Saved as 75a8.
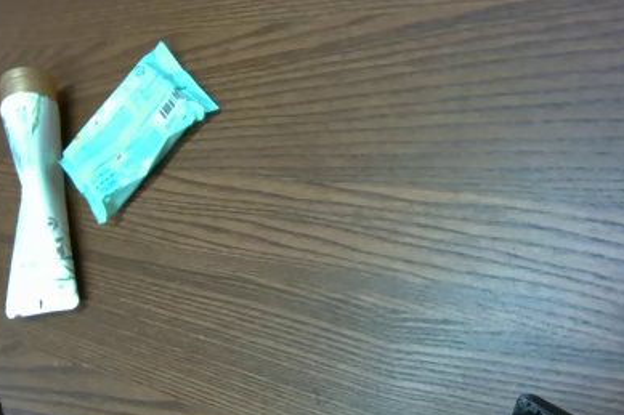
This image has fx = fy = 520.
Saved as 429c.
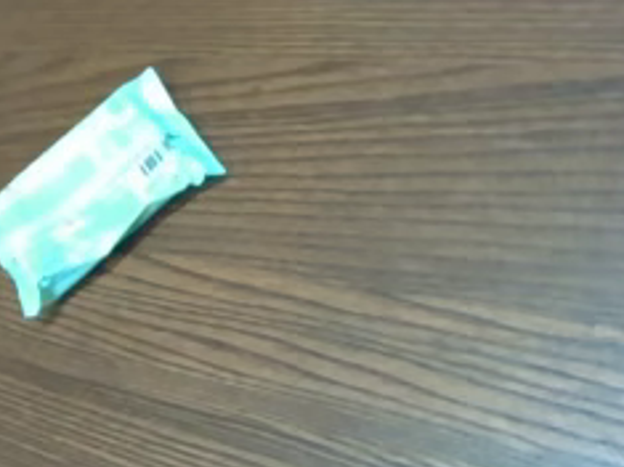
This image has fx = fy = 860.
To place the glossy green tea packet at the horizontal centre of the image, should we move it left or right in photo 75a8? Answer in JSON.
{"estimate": "right"}
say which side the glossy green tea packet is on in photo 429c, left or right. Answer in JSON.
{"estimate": "left"}
